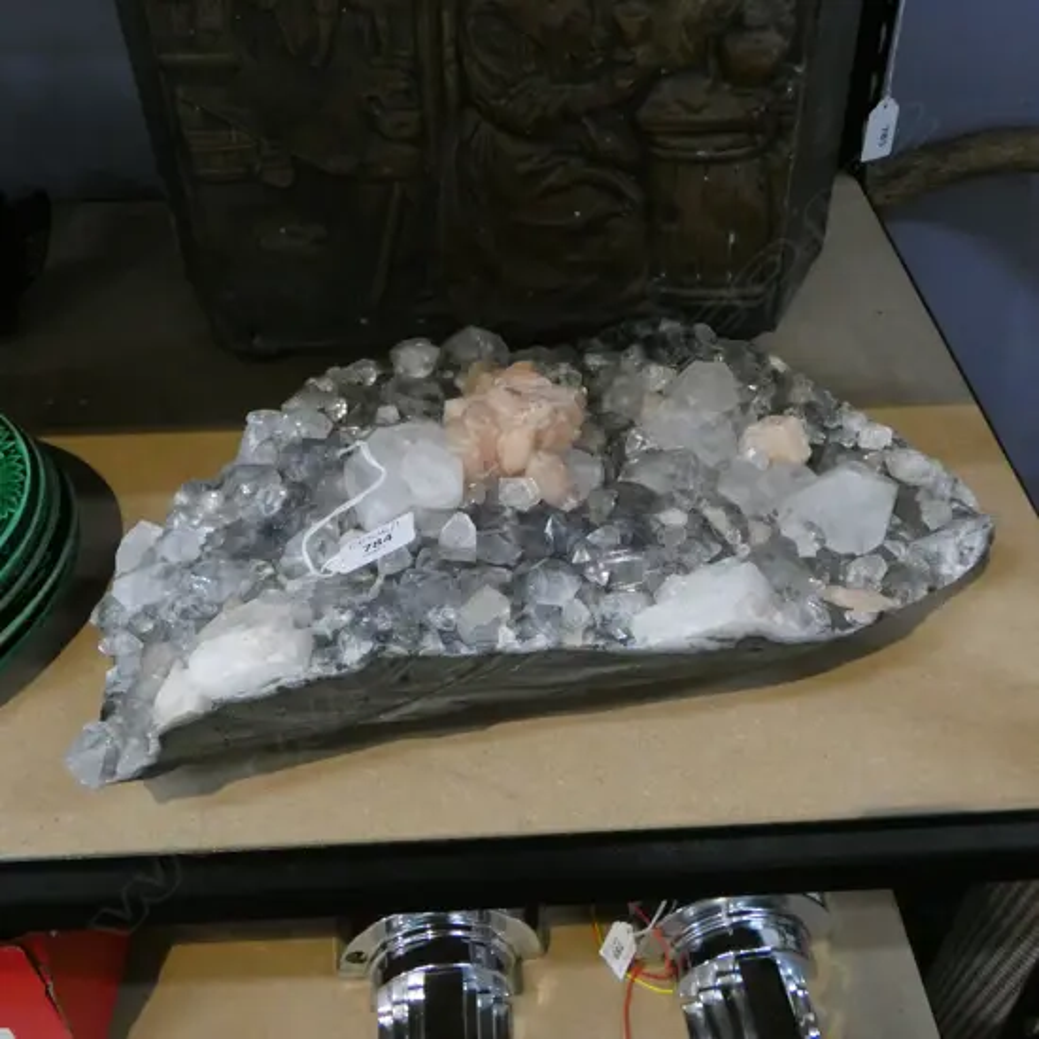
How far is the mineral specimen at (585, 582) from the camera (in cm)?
61.7
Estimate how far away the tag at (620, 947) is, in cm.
86.0
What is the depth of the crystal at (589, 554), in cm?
61.7
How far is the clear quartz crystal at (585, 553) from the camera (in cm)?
61.7
